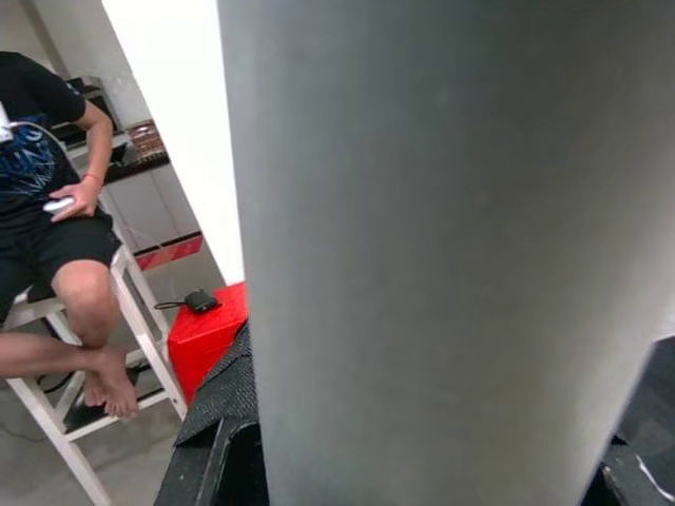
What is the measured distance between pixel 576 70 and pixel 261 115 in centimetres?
3.2

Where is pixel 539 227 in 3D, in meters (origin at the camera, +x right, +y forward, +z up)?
(0.021, 0.044, 0.002)

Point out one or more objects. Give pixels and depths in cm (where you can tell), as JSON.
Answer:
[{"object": "white stool", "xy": [124, 298]}, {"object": "leg", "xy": [87, 300], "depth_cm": 106.7}]

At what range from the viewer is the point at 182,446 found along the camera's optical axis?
6.4 cm

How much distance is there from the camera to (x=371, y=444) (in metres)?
0.057

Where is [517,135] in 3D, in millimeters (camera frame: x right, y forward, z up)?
(17, 41, 11)

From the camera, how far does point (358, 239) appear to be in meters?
0.047

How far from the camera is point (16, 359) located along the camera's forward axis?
3.305 feet

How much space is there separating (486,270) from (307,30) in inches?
1.21

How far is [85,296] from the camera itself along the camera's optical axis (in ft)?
3.495

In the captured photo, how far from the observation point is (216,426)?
6.4cm

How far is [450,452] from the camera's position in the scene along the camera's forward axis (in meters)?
0.056

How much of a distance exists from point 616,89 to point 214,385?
69 mm

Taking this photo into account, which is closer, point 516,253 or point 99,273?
point 516,253

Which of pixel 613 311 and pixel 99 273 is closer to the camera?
pixel 613 311

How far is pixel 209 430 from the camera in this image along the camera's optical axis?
6.4cm

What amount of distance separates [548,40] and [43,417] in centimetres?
139.3

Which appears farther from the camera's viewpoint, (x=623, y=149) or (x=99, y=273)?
(x=99, y=273)
